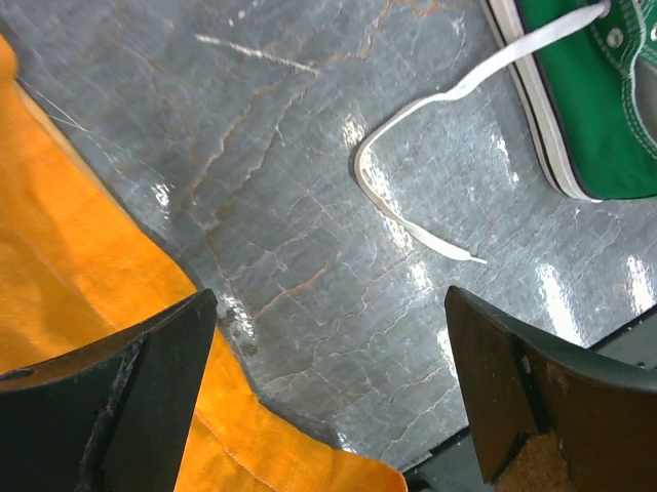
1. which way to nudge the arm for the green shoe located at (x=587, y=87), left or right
right
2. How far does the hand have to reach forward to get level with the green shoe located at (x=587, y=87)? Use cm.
13.9 cm
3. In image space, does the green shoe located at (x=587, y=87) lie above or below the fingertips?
above
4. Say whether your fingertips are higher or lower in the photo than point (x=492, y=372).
higher
